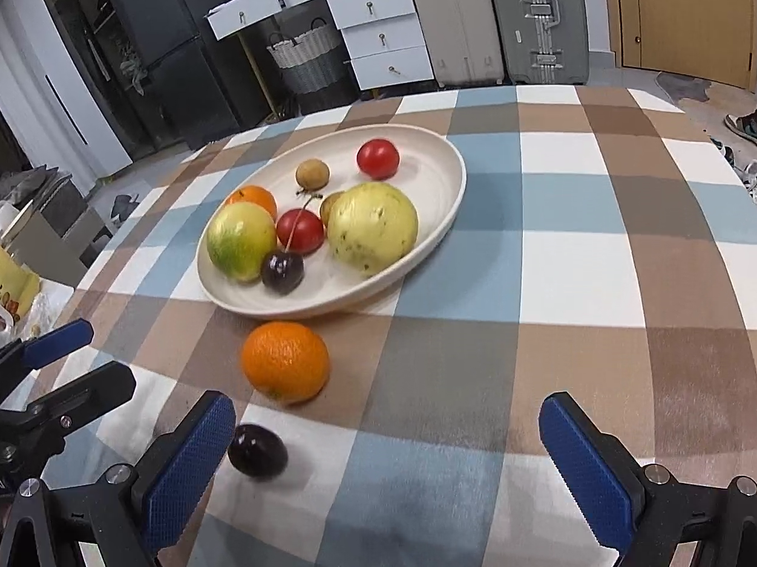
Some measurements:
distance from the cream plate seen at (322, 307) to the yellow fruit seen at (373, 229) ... 0.054 m.
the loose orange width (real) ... 0.049 m.
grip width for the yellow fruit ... 0.057 m.
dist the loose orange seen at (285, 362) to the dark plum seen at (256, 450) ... 0.048 m.
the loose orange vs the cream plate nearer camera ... The loose orange.
